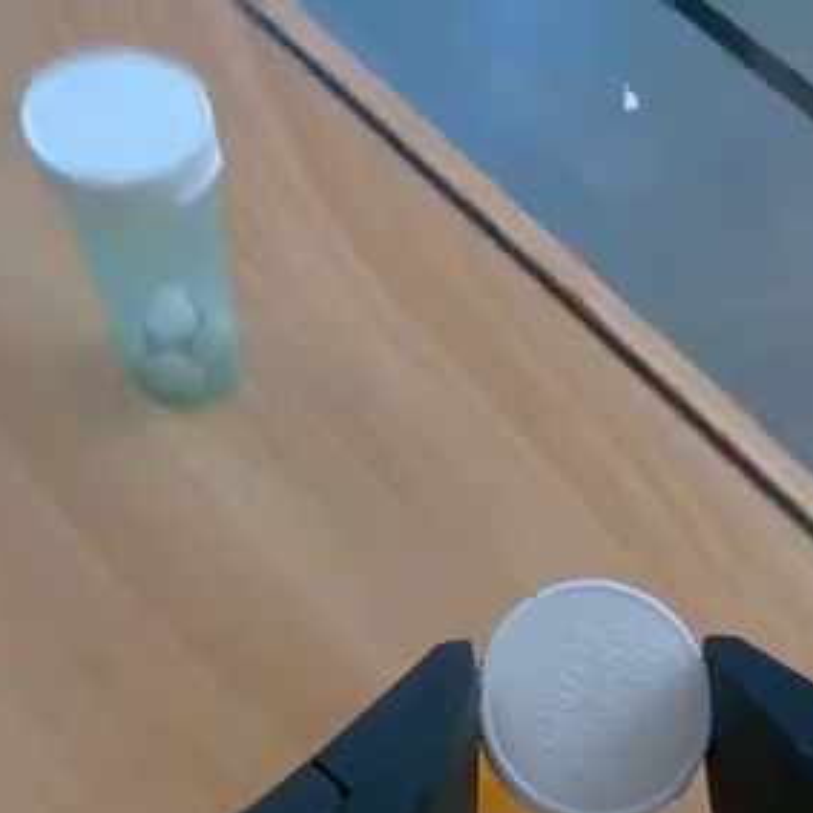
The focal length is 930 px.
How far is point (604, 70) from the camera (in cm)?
148.0
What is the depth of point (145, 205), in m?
0.141
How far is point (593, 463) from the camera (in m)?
0.194
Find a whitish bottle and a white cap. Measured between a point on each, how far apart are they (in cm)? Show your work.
Whitish bottle: pixel (150, 242), depth ≈ 15.0 cm
White cap: pixel (593, 705), depth ≈ 10.1 cm
Gap across the image ≈ 9.3 cm
Depth gap = 15.0 − 10.1 = 4.9 cm
Distance = √(gap across the image² + depth gap²) = √(9.3² + 4.9²) = 10.5 cm
